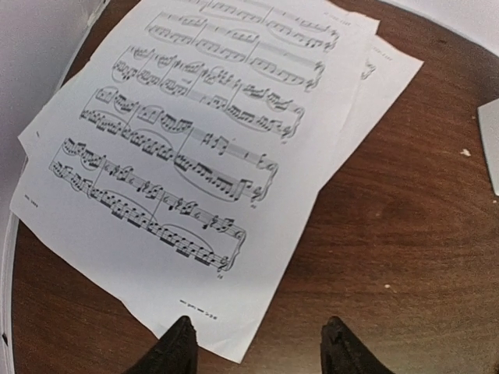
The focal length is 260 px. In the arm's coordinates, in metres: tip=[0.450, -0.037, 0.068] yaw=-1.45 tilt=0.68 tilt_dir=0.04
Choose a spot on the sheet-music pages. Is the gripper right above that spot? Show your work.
Sheet-music pages: at (179, 156)
Going straight down, the gripper lands at: (253, 307)
Error right in the image ≈ -0.047 m
Error up in the image ≈ 0.091 m
Image right, in the arm's axes = (cos(yaw), sin(yaw)) = (cos(-1.45), sin(-1.45)) = (0.121, -0.993)
Image up, in the arm's axes = (-sin(yaw), cos(yaw)) = (0.993, 0.121)
Move = error right × image right + error up × image up = -0.047 × (0.121, -0.993) + 0.091 × (0.993, 0.121) = (0.085, 0.058) m
New position = tip + move = (0.450, -0.037) + (0.085, 0.058) = (0.535, 0.021) m
Length of the move = √(0.085² + 0.058²) = 0.103 m
Lined up (within 0.02 m)? 0.103 ≥ 0.02, so no
